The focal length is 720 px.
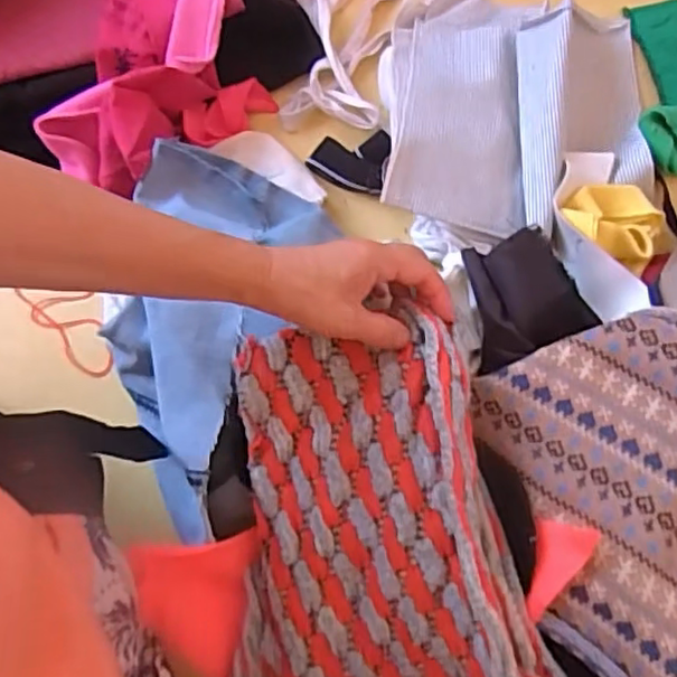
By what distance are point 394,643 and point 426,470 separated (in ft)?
0.375

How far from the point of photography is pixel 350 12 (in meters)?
0.628

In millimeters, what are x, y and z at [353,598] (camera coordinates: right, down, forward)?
(12, 164, 490)

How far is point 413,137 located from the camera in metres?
0.521

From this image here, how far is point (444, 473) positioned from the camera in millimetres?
450

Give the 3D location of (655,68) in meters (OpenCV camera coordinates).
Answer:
(0.272, -0.232, 0.575)

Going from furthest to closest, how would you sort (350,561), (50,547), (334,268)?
(350,561) > (334,268) > (50,547)

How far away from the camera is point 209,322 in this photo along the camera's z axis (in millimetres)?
524

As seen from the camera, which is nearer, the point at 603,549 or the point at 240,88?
the point at 603,549

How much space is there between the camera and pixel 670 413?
17.70 inches

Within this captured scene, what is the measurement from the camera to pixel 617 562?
447 millimetres

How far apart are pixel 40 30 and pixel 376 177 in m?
0.288

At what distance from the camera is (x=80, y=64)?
560mm

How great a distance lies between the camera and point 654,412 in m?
0.453

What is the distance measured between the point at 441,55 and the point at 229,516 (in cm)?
39.8

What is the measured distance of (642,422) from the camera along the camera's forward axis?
45.7 centimetres

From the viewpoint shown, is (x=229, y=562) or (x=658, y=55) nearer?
(x=229, y=562)

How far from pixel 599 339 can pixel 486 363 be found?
8.3 centimetres

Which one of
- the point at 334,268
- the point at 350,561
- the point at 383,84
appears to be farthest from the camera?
the point at 383,84

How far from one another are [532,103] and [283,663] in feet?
1.421

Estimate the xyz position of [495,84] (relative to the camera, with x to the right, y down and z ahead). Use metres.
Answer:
(0.126, -0.204, 0.545)

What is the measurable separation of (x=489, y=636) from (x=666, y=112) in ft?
1.304

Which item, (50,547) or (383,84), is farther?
(383,84)
